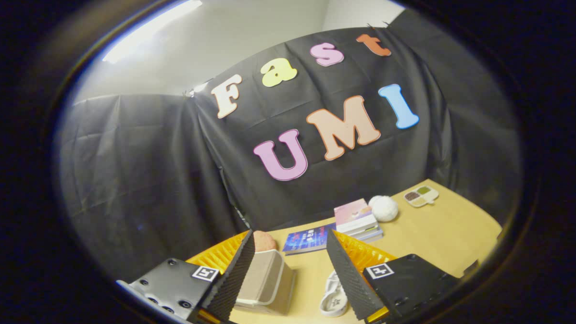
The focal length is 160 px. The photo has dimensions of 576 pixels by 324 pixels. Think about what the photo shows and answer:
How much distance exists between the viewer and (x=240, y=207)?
3.537 ft

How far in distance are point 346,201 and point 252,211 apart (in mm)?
652

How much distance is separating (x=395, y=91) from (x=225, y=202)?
1.43m

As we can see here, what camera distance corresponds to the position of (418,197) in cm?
57.2

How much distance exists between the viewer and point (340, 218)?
62.4 centimetres

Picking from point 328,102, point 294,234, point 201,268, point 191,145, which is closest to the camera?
point 201,268

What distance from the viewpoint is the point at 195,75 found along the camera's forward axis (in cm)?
104.0

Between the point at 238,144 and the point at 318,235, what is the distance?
2.636 ft

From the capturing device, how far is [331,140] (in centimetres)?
88.0

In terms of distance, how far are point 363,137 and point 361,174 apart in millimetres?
251

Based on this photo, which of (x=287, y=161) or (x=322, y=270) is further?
(x=287, y=161)

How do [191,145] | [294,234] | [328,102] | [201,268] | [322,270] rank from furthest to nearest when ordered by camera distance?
1. [191,145]
2. [328,102]
3. [294,234]
4. [322,270]
5. [201,268]

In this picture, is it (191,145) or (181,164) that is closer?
(181,164)

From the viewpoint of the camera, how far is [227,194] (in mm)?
1072

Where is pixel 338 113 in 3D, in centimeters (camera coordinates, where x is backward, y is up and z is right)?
(-85.1, 32.7, 28.9)

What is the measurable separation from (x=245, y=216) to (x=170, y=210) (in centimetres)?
56.1

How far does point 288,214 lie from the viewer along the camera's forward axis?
1005 millimetres

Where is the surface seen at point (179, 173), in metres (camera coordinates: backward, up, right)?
(-0.832, -0.070, -0.694)

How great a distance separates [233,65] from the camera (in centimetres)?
97.8

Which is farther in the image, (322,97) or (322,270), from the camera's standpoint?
(322,97)

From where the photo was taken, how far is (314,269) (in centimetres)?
45.6

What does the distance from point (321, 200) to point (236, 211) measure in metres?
0.63

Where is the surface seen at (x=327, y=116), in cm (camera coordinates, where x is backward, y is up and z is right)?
(-86.6, 31.0, 22.8)
